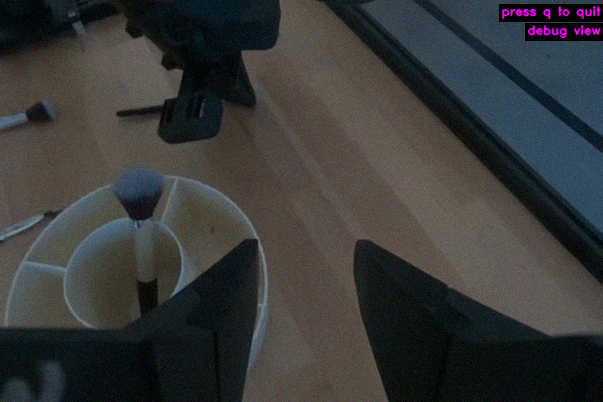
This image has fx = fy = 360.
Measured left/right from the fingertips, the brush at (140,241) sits 8.3 centimeters left.
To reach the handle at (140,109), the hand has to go left.
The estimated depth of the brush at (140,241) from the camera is 19.5 centimeters.
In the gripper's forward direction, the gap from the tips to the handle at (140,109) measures 30.9 centimeters.
